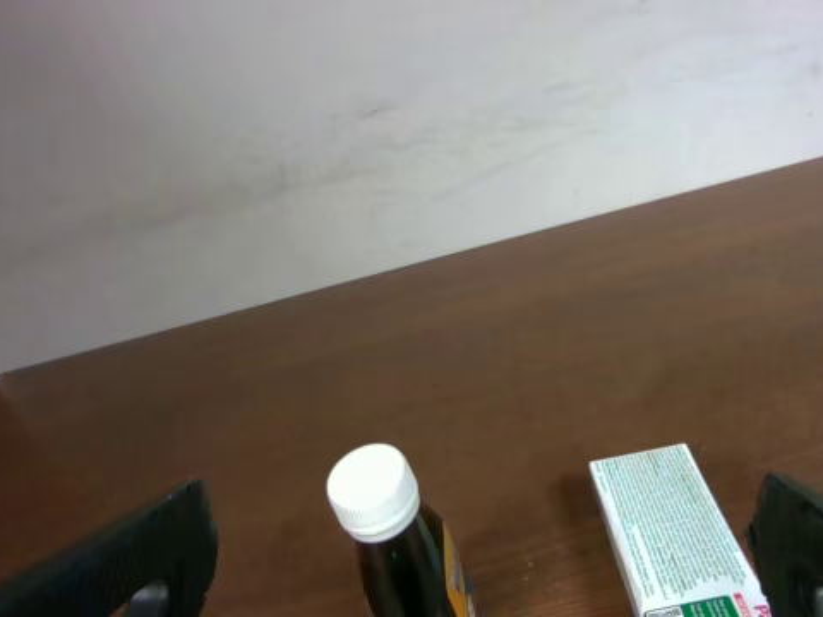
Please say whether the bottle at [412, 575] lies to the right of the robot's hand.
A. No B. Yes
A. No
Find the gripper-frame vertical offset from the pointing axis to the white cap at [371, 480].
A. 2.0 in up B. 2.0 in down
B. 2.0 in down
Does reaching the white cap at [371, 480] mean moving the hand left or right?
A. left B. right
A. left
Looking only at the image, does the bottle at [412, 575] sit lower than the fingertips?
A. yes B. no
A. yes
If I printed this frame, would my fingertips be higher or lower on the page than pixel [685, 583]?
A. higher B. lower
A. higher
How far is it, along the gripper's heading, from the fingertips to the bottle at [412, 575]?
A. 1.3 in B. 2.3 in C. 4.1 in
B. 2.3 in
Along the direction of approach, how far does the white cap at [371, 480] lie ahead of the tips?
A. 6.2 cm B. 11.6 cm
A. 6.2 cm
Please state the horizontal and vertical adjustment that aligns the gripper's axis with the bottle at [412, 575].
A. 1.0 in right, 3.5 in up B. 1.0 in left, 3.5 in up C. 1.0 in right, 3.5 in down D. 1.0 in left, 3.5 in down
D. 1.0 in left, 3.5 in down
